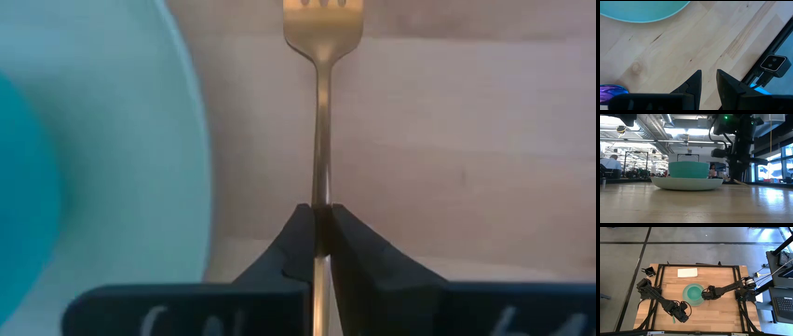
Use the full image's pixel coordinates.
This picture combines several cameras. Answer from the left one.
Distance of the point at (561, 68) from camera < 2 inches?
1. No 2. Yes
1
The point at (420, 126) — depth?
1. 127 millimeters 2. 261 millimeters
1
